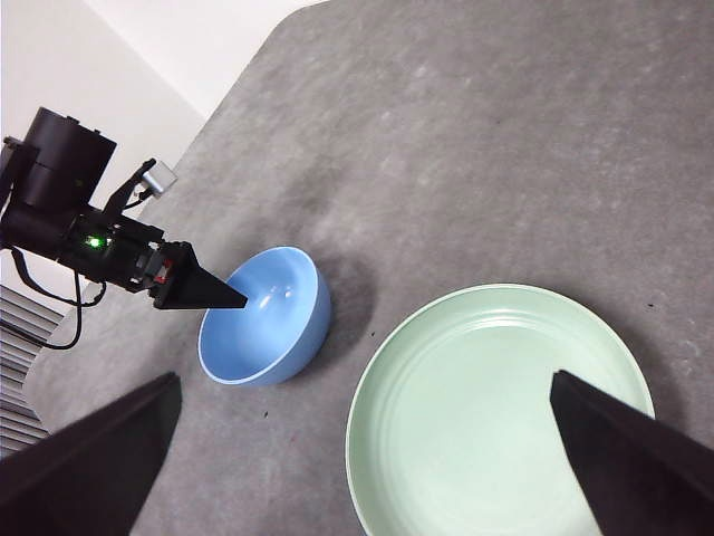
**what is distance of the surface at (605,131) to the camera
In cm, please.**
From the look of it, the surface at (605,131) is 41.8 cm from the camera.

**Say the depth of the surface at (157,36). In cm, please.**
The camera is separated from the surface at (157,36) by 130.1 cm.

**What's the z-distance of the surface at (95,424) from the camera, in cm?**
From the viewpoint of this photo, the surface at (95,424) is 9.4 cm away.

